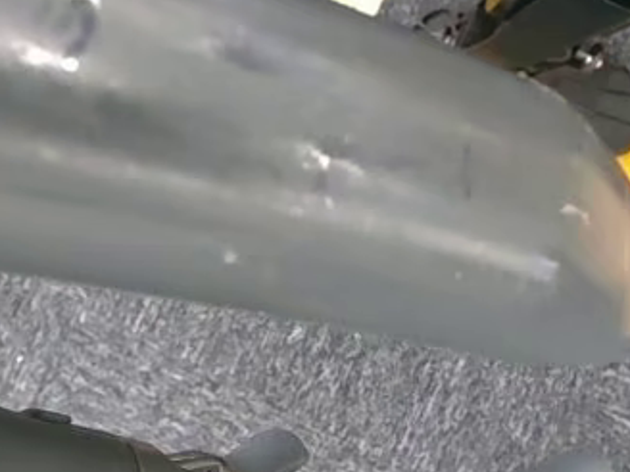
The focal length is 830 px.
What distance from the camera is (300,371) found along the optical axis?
2.778 feet

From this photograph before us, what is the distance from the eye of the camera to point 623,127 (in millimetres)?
745

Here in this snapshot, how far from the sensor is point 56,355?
950 millimetres

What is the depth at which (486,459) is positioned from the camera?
2.517 ft

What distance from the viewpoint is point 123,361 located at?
0.920m

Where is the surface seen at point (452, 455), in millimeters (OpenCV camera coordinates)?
(134, 213, 780)

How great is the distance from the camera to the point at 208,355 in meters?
0.886

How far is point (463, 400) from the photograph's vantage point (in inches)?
30.85

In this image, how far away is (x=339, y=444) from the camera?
82.1cm

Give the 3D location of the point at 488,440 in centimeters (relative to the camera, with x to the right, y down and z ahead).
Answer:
(16.7, 19.6, 76.9)

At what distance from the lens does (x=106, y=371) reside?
92.6cm

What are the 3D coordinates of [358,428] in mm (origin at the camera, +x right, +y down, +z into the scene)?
(45, 193, 817)
